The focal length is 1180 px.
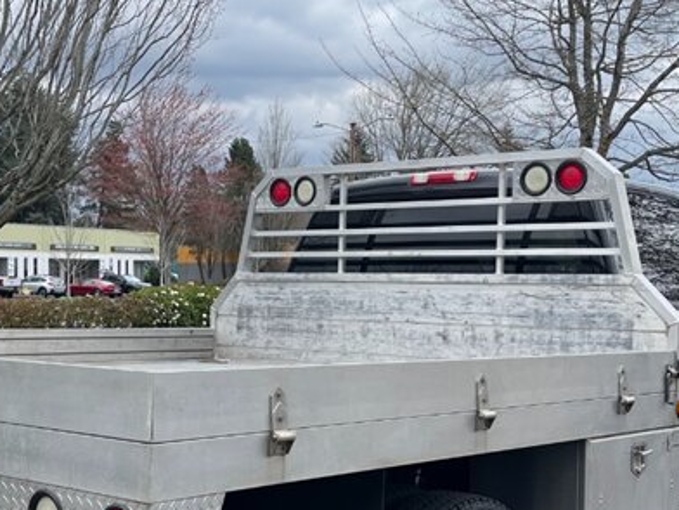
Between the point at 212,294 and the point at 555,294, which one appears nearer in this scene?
the point at 555,294

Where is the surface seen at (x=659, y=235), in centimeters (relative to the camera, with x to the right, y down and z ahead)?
(157, -9, 597)

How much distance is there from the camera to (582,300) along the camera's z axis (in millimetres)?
5485

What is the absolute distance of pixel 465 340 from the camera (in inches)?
227

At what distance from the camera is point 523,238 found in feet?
19.3

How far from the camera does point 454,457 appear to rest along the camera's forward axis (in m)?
3.75

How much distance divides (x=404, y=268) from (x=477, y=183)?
0.58 metres

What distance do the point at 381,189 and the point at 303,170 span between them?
453 millimetres

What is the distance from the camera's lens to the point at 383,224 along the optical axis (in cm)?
641

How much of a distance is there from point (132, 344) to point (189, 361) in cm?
51

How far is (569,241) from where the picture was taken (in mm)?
5791

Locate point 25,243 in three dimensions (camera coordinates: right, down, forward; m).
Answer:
(-19.40, -0.71, 71.96)

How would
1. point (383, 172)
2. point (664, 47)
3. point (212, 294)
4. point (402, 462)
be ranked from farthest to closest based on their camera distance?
point (212, 294) > point (664, 47) > point (383, 172) > point (402, 462)

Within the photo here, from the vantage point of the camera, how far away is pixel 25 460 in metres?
3.09

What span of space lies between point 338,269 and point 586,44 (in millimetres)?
9167

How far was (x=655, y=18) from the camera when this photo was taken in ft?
47.7

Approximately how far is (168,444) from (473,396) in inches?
50.4

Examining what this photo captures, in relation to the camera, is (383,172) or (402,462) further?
(383,172)

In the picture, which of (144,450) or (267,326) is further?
(267,326)

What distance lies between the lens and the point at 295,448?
3.18m

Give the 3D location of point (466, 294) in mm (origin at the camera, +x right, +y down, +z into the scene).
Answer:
(616, 192, 5804)

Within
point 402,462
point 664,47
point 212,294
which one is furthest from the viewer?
point 212,294

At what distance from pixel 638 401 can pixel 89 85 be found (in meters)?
11.5
